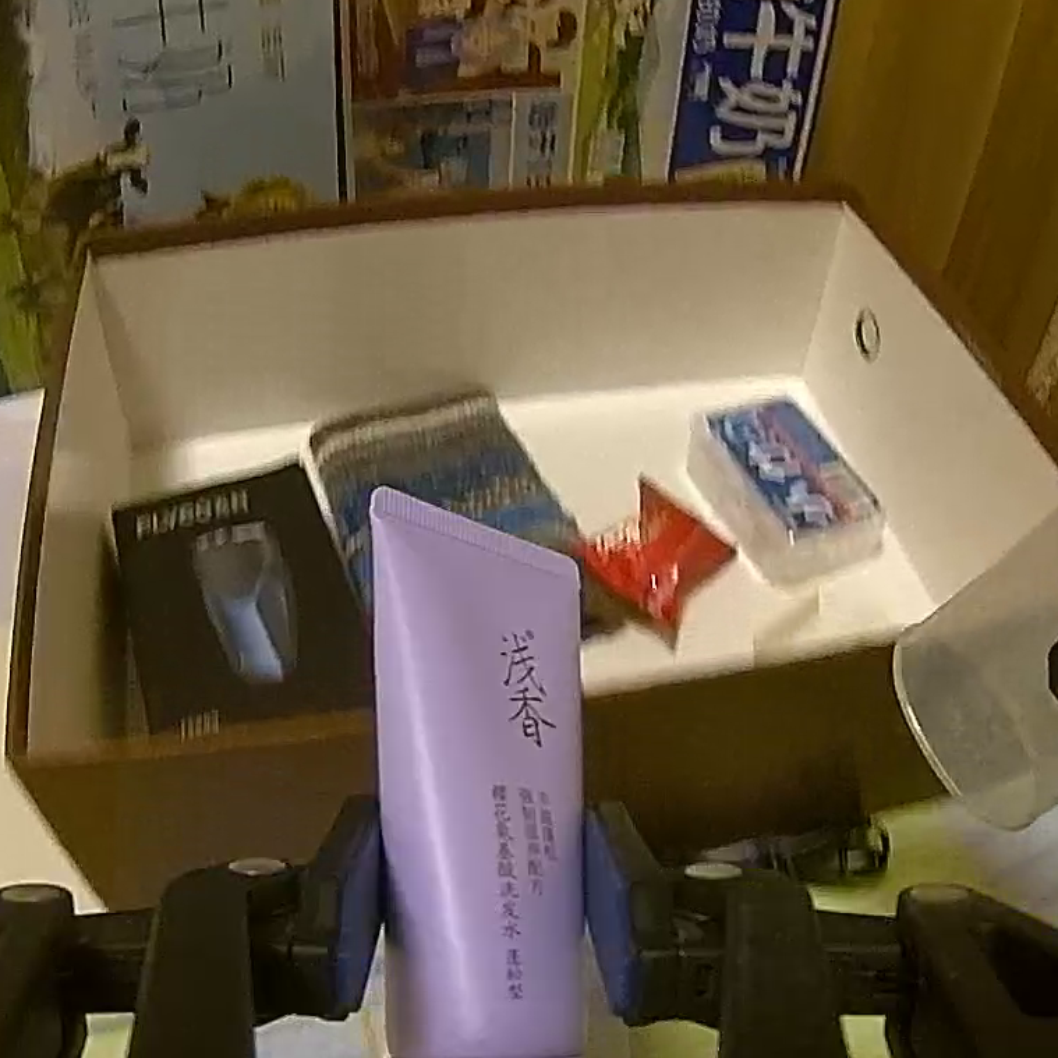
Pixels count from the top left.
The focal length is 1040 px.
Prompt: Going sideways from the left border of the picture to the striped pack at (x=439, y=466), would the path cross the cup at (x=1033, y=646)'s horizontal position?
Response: No

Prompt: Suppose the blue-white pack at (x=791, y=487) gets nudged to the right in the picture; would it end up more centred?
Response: No

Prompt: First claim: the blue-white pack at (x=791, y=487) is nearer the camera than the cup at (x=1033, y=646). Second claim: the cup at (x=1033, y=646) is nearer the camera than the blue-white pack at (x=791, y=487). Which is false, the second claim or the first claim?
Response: The first claim

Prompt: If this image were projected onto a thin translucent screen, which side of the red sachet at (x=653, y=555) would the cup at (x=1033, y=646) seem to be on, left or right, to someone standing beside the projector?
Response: Right

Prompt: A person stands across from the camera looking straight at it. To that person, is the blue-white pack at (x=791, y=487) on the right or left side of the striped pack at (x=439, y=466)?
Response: Left

